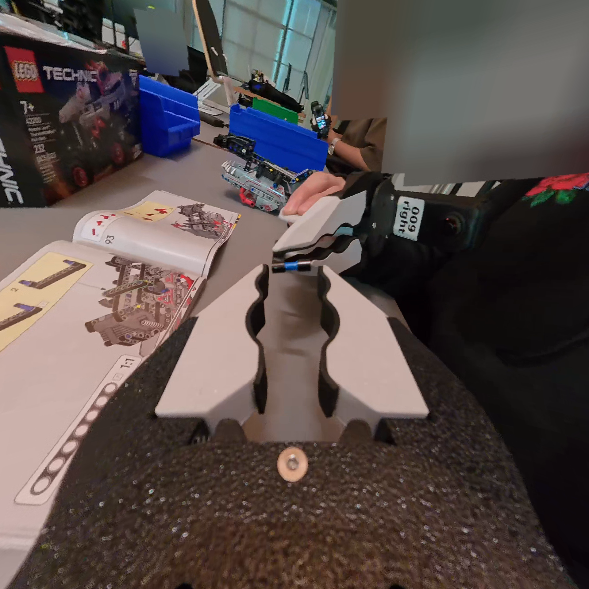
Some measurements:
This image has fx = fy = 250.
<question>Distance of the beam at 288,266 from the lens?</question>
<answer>154 mm</answer>
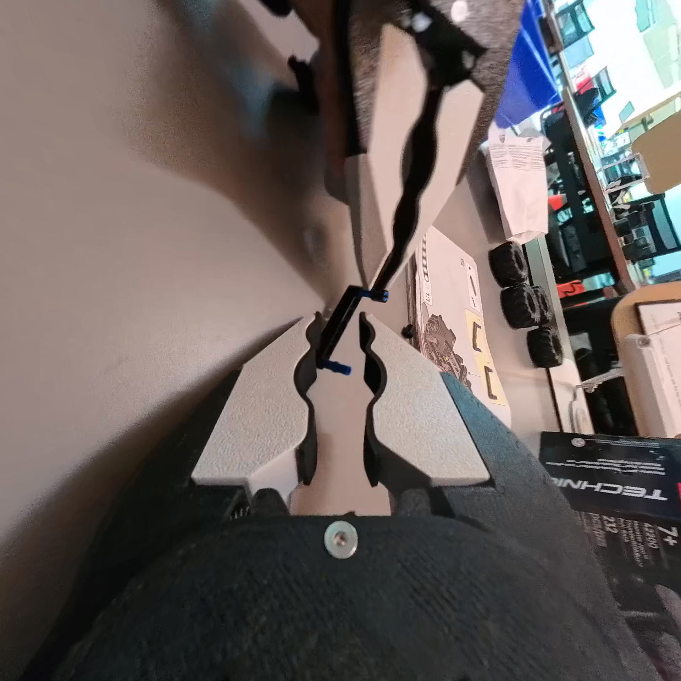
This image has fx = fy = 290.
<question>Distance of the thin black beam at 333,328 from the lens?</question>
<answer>155 mm</answer>
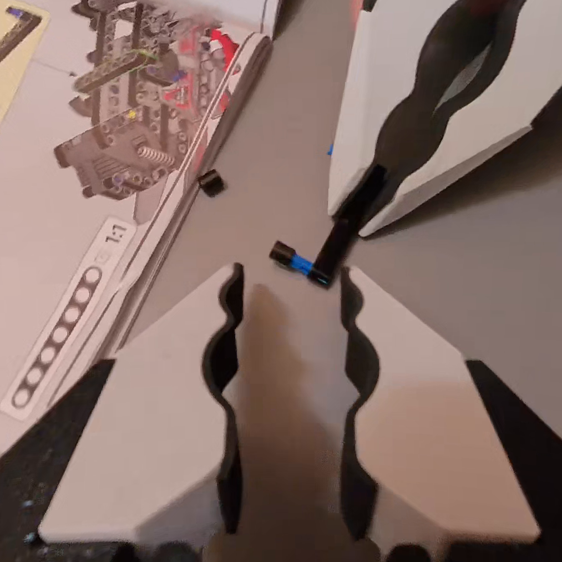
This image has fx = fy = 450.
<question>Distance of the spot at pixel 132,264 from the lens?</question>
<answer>169 mm</answer>
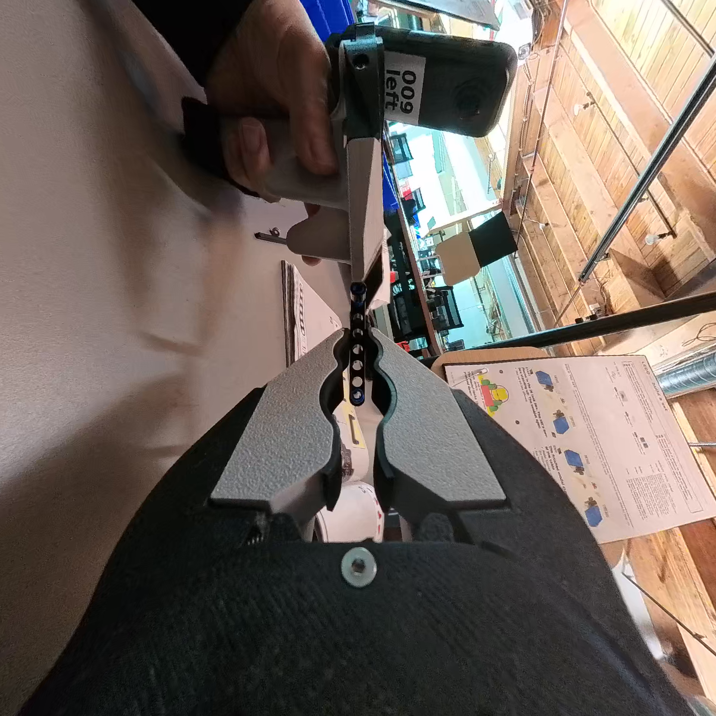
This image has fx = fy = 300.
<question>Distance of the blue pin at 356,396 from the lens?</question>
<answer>132 mm</answer>
